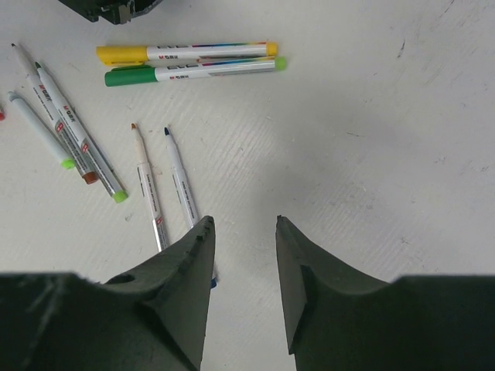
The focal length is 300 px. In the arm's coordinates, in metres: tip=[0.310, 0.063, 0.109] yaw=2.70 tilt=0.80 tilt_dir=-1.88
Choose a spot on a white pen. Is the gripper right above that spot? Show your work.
White pen: pixel (29, 116)
Where the gripper would land: (261, 199)
Gap right in the image ≈ -0.195 m
Gap up in the image ≈ 0.066 m
Image right, in the arm's axes = (cos(yaw), sin(yaw)) = (cos(2.70), sin(2.70)) = (-0.904, 0.427)
Image up, in the arm's axes = (-sin(yaw), cos(yaw)) = (-0.427, -0.904)
Move = gap right · image right + gap up · image up = -0.195 · (-0.904, 0.427) + 0.066 · (-0.427, -0.904) = (0.148, -0.143) m
New position = tip + move = (0.310, 0.063) + (0.148, -0.143) = (0.458, -0.080) m
Distance to move = √(0.148² + (-0.143)²) = 0.206 m
Lined up (within 0.02 m)? 0.206 ≥ 0.02, so no
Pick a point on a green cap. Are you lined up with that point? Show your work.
Green cap: pixel (143, 73)
Where the gripper would land: (261, 199)
Gap right in the image ≈ -0.091 m
Gap up in the image ≈ 0.097 m
Image right, in the arm's axes = (cos(yaw), sin(yaw)) = (cos(2.70), sin(2.70)) = (-0.904, 0.427)
Image up, in the arm's axes = (-sin(yaw), cos(yaw)) = (-0.427, -0.904)
Move = gap right · image right + gap up · image up = -0.091 · (-0.904, 0.427) + 0.097 · (-0.427, -0.904) = (0.041, -0.127) m
New position = tip + move = (0.310, 0.063) + (0.041, -0.127) = (0.351, -0.064) m
Distance to move = √(0.041² + (-0.127)²) = 0.133 m
Lined up (within 0.02 m)? 0.133 ≥ 0.02, so no
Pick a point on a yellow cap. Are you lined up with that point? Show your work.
Yellow cap: pixel (112, 56)
Where the gripper would land: (261, 199)
Gap right in the image ≈ -0.117 m
Gap up in the image ≈ 0.111 m
Image right, in the arm's axes = (cos(yaw), sin(yaw)) = (cos(2.70), sin(2.70)) = (-0.904, 0.427)
Image up, in the arm's axes = (-sin(yaw), cos(yaw)) = (-0.427, -0.904)
Move = gap right · image right + gap up · image up = -0.117 · (-0.904, 0.427) + 0.111 · (-0.427, -0.904) = (0.058, -0.150) m
New position = tip + move = (0.310, 0.063) + (0.058, -0.150) = (0.368, -0.087) m
Distance to move = √(0.058² + (-0.150)²) = 0.161 m
Lined up (within 0.02 m)? 0.161 ≥ 0.02, so no
